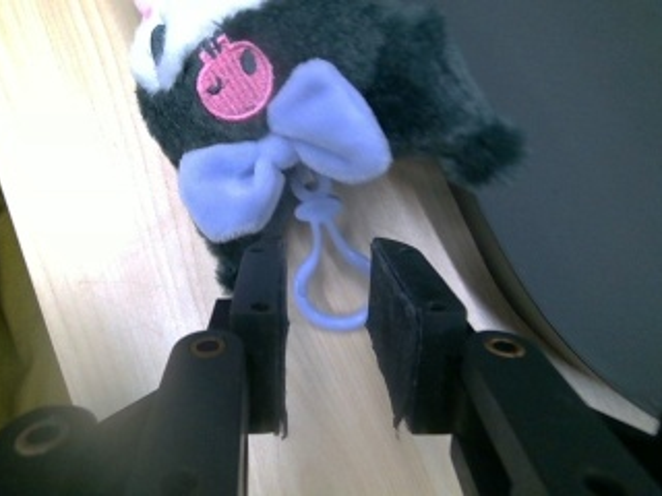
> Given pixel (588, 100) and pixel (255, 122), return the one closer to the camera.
Pixel (255, 122).
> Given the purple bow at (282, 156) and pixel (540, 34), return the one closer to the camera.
The purple bow at (282, 156).
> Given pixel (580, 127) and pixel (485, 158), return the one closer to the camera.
Pixel (485, 158).
